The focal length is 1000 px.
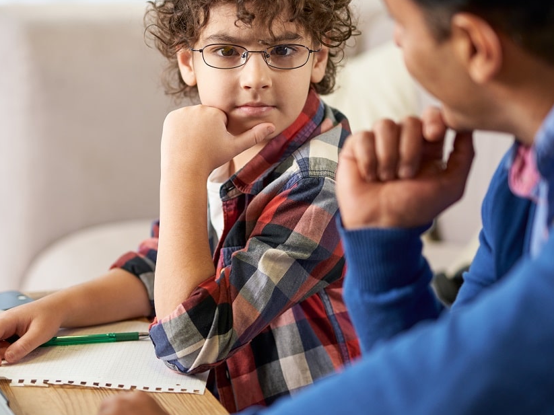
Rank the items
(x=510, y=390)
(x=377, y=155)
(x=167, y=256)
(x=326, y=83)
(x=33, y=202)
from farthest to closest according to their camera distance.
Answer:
1. (x=33, y=202)
2. (x=326, y=83)
3. (x=167, y=256)
4. (x=377, y=155)
5. (x=510, y=390)

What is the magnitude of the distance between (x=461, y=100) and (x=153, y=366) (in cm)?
46

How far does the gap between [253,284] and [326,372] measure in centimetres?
18

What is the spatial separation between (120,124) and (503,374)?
1.81 meters

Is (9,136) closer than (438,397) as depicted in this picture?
No

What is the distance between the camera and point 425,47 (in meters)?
0.76

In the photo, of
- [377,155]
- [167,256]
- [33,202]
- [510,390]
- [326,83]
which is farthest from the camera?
[33,202]

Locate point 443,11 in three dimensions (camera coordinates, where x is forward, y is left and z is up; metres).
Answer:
(0.72, -0.12, 0.14)

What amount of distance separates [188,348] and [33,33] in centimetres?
143

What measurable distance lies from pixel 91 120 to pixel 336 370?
1.28 m

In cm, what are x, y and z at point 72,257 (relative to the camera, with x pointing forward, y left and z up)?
(215, 44, -11)

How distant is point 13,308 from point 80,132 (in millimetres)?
1210

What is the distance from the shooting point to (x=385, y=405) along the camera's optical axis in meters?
0.65

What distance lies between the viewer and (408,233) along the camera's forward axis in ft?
2.86

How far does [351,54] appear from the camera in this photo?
2.69 m

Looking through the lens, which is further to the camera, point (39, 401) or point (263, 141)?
point (263, 141)

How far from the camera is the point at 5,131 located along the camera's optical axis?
2.32m

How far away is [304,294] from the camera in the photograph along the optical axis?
3.82ft

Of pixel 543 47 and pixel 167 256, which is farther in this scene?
pixel 167 256

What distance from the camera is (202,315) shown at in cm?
106

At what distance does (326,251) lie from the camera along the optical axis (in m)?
1.16

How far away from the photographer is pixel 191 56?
1.34 metres

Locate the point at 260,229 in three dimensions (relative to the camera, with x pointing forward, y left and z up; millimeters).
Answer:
(1176, 20, -25)
